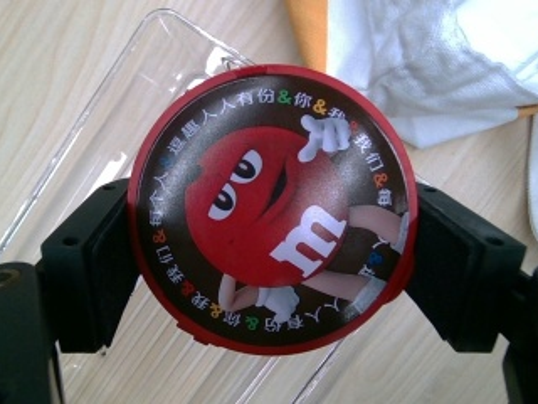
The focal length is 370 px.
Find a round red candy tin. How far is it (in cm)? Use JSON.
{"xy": [273, 202], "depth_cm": 7.2}
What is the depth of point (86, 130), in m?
0.251
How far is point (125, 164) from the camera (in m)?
0.247
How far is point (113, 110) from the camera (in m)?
0.248
